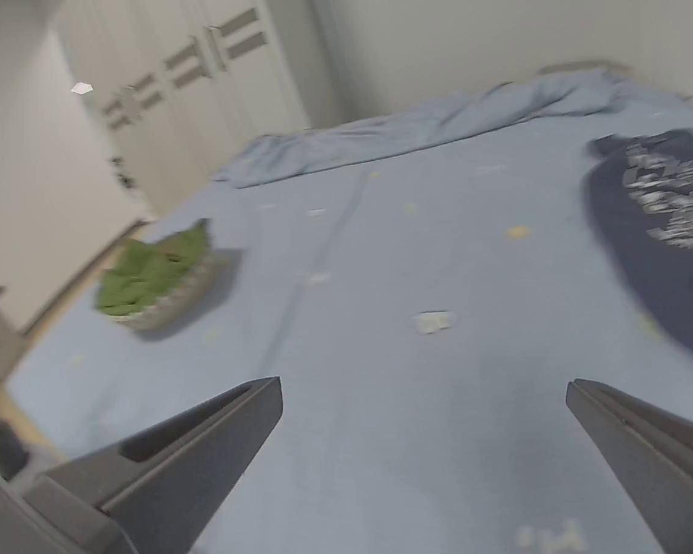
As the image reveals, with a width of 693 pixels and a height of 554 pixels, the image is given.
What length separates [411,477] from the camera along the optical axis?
0.239 m

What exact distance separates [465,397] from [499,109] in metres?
0.832

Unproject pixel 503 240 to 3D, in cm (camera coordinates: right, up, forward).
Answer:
(22.4, 4.9, 41.1)

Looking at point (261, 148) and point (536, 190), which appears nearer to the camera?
point (536, 190)

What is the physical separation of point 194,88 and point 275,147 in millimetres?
806

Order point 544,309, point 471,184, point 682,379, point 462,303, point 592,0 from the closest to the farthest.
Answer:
1. point 682,379
2. point 544,309
3. point 462,303
4. point 471,184
5. point 592,0

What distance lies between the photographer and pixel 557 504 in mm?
173

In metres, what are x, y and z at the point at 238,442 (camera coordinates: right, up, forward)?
(-0.030, -0.044, 0.081)

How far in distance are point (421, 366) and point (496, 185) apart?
39.2 centimetres

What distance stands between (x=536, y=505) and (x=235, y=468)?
0.227 metres

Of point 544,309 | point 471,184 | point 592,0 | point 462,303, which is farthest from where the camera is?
point 592,0

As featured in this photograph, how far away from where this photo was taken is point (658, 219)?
11.60 inches

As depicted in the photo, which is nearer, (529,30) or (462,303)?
(462,303)

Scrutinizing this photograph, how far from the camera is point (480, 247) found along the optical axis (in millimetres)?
418

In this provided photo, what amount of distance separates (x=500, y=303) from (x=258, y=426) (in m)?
0.316

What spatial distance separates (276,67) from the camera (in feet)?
4.287

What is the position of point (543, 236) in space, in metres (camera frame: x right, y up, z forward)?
(0.275, 0.052, 0.383)

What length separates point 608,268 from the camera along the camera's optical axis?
29.3cm

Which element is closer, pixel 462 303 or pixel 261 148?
pixel 462 303

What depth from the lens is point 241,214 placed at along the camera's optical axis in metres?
0.883

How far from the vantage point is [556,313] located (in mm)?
290

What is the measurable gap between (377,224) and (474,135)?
468 millimetres

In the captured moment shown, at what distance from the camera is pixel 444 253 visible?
44.0cm
